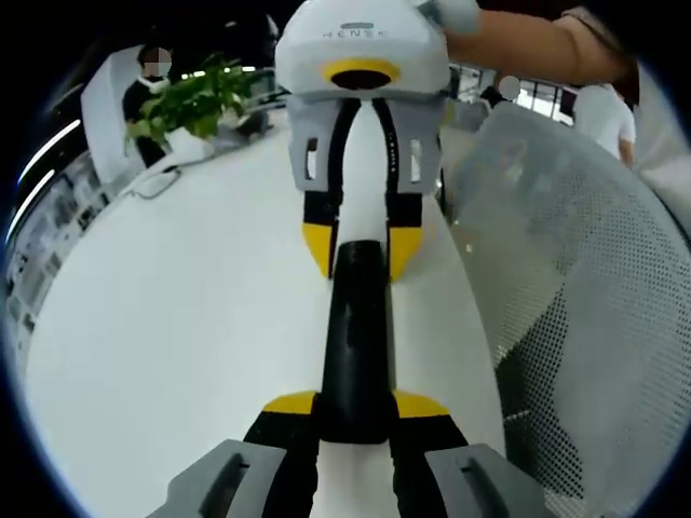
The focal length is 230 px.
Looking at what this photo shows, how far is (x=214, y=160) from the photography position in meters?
0.46

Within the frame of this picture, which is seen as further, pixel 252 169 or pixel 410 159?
pixel 252 169

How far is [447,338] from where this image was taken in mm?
150

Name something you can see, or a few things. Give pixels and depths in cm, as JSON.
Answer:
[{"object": "slim black plastic remote control", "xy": [354, 345], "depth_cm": 12.8}, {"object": "white table", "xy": [184, 324], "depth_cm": 16.5}]

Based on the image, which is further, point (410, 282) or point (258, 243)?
point (258, 243)

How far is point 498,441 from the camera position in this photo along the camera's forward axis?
3.81 inches

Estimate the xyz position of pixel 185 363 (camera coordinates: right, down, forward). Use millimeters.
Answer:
(-143, 72, 142)

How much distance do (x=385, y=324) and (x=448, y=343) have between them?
0.05m

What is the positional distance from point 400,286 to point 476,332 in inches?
2.82

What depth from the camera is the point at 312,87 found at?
0.291ft

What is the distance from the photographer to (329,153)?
4.93 inches

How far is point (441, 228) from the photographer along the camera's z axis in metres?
0.23

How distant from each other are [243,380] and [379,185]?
27.9 centimetres

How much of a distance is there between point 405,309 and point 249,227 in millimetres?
201

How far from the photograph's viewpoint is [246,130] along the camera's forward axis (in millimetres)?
498

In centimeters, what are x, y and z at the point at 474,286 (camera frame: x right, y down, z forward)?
(11.1, 0.9, 19.5)

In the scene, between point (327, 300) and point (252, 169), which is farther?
point (252, 169)

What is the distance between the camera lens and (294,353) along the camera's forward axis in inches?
5.96
